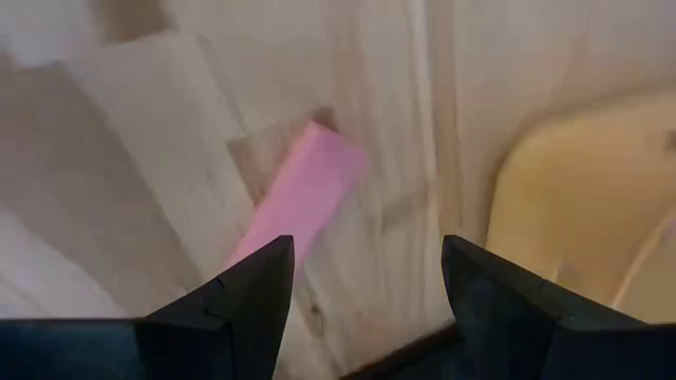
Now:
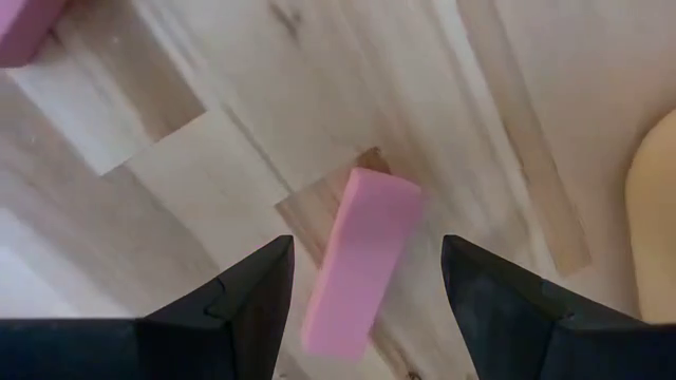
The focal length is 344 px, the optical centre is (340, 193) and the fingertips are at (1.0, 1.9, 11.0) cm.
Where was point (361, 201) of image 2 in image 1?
[313, 155]
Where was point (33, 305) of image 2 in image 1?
out of view
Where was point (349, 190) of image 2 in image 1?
[303, 142]
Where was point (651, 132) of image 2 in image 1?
[523, 139]
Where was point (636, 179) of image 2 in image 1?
[508, 177]
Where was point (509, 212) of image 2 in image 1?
[419, 182]
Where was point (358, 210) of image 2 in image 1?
[308, 162]
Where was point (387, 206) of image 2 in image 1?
[334, 161]
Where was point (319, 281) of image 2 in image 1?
[256, 221]
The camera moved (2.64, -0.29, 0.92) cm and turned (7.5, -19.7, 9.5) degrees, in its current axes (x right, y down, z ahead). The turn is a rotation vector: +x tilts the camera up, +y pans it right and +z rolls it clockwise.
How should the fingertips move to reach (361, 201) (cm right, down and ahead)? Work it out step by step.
Match in image 1: (313, 155)
Lens distortion: small
With the camera's turn undone = (313, 155) rotated by (-7.5, 19.7, -9.5) degrees = (431, 195)
Parallax in x = 431 - 361 = 70 px
Pixels from centre = 431 - 340 = 91 px
Depth = (focal length * move right - pixels from centre * move ahead) / parallax = (344 * 2.64 - 91 * 0.92) / 70 = (908.16 - 83.72) / 70 = 824.44 / 70 = 11.8 cm
Right of the camera = (x - centre x) * depth / focal length = (361 - 340) * 11.8 / 344 = 0.7 cm
Down from the camera = (y - centre y) * depth / focal length = (201 - 193) * 11.8 / 344 = 0.3 cm
Offset = (right, down, depth) - fingertips = (0.7, 0.3, 11.8) - (1.0, 1.9, 11.0) = (-0.3, -1.6, 0.8) cm
Would closing now pinch that exact spot? maybe
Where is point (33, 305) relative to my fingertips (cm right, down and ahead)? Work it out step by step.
Match in image 1: out of view, so can't triangulate
Depth by eye: about 12.9 cm
Right of the camera: about -11.7 cm
Down from the camera: about 4.3 cm
Offset = (right, down, depth) - fingertips = (-11.7, 4.3, 12.9) - (1.0, 1.9, 11.0) = (-12.7, 2.4, 1.9) cm
Would closing now pinch that exact spot? no
